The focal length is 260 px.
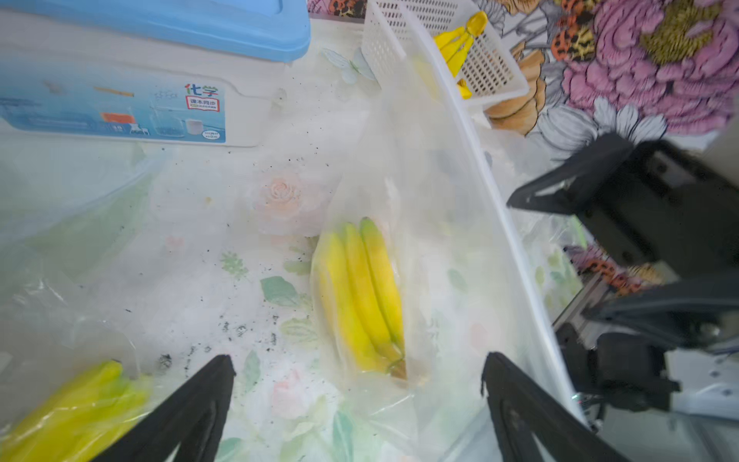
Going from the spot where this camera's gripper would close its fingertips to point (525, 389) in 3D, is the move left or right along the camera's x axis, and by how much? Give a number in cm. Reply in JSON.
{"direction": "right", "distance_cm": 4.7}

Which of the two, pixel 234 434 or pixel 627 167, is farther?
pixel 234 434

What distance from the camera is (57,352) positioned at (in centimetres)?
22.1

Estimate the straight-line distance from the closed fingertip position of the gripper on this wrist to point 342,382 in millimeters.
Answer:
245

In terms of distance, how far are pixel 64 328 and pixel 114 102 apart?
0.644 ft

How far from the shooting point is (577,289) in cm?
56.8

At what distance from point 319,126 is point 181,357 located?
1.114 feet

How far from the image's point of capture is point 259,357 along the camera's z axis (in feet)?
0.919

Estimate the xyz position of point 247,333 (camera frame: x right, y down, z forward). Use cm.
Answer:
(-12.5, 11.3, 28.3)

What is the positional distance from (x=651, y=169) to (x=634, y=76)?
51.7 centimetres

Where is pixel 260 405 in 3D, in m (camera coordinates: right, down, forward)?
(-0.103, 0.175, 0.266)

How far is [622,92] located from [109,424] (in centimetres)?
88.9

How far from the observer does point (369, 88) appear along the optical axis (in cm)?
51.4

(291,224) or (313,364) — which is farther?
(291,224)

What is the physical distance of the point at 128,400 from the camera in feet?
0.685

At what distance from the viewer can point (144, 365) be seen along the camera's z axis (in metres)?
0.241

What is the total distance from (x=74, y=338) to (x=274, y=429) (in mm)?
196

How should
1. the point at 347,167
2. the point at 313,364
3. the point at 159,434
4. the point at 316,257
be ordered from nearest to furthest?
the point at 159,434 < the point at 313,364 < the point at 316,257 < the point at 347,167

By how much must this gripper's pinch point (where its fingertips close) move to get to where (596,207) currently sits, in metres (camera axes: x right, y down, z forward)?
(0.189, -0.062, 0.113)

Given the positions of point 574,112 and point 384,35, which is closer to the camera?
point 384,35

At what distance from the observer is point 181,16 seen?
0.596ft

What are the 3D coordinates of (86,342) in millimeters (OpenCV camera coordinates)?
(-245, 100, 230)

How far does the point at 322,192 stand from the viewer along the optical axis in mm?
385

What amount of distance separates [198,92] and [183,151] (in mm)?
101

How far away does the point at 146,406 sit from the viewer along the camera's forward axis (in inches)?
8.88

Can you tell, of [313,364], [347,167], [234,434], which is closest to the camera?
[234,434]

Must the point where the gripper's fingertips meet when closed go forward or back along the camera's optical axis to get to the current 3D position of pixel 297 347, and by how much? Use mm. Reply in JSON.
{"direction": "forward", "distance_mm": 204}
